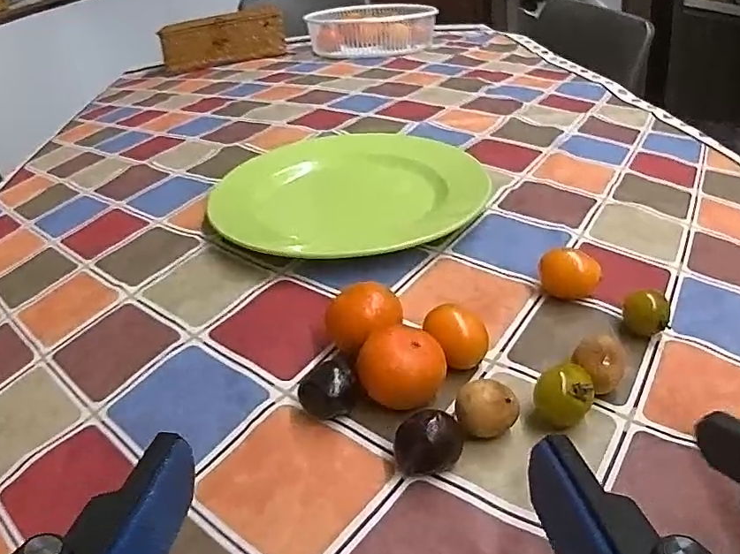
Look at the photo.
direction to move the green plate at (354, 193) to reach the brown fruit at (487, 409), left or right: right
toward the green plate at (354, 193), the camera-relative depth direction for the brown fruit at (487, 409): farther
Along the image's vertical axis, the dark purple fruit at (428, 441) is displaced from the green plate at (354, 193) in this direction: down.
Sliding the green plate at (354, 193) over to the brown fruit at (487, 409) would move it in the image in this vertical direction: down.
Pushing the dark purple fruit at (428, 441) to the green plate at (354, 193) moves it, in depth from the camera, farther
